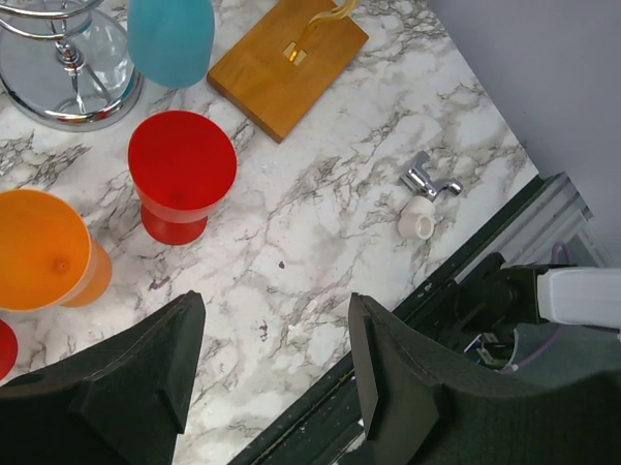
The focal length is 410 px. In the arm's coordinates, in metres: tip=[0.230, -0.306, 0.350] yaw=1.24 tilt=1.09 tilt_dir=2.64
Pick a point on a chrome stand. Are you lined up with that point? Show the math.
Chrome stand: pixel (66, 71)
Going straight down, the gripper lands at: (194, 320)
Gap right in the picture ≈ -0.151 m
Gap up in the picture ≈ 0.264 m
Picture right, in the arm's axes = (cos(yaw), sin(yaw)) = (cos(1.24), sin(1.24)) = (0.325, 0.946)
Picture up, in the arm's axes = (-sin(yaw), cos(yaw)) = (-0.946, 0.325)
Move = gap right · picture right + gap up · picture up = -0.151 · (0.325, 0.946) + 0.264 · (-0.946, 0.325) = (-0.299, -0.057) m
Goal = tip + move = (0.230, -0.306) + (-0.299, -0.057) = (-0.069, -0.363) m
Distance to move = √((-0.299)² + (-0.057)²) = 0.304 m
Lined up (within 0.02 m)? 0.304 ≥ 0.02, so no
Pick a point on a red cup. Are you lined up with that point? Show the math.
Red cup: pixel (181, 157)
Going straight down, the gripper lands at: (194, 320)
Gap right in the picture ≈ -0.030 m
Gap up in the picture ≈ 0.128 m
Picture right, in the arm's axes = (cos(yaw), sin(yaw)) = (cos(1.24), sin(1.24)) = (0.325, 0.946)
Picture up, in the arm's axes = (-sin(yaw), cos(yaw)) = (-0.946, 0.325)
Move = gap right · picture right + gap up · picture up = -0.030 · (0.325, 0.946) + 0.128 · (-0.946, 0.325) = (-0.131, 0.013) m
Goal = tip + move = (0.230, -0.306) + (-0.131, 0.013) = (0.099, -0.293) m
Distance to move = √((-0.131)² + 0.013²) = 0.132 m
Lined up (within 0.02 m)? 0.132 ≥ 0.02, so no
